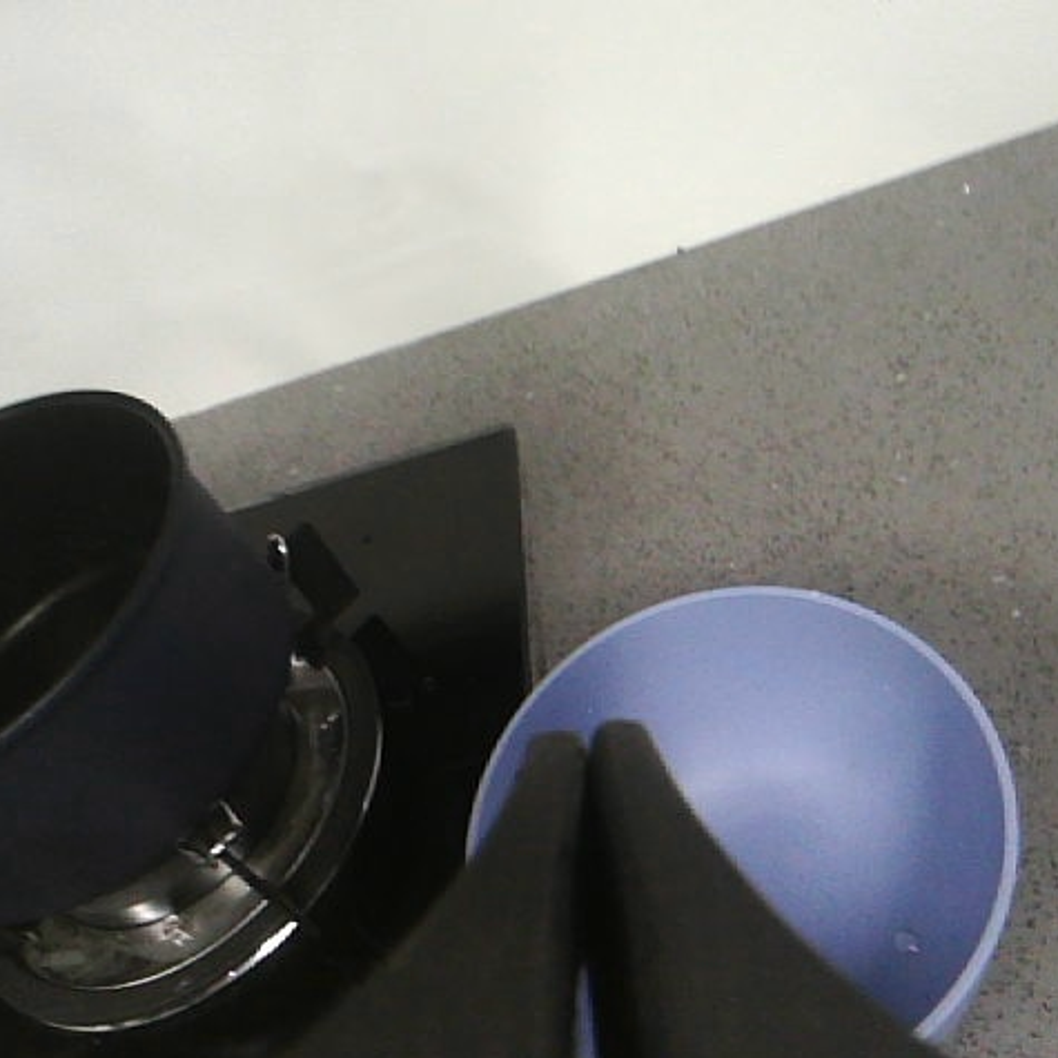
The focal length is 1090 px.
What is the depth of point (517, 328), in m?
0.602
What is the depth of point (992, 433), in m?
0.450
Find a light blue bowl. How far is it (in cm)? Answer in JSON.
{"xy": [823, 740], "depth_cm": 37.0}
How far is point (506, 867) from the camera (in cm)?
8.4
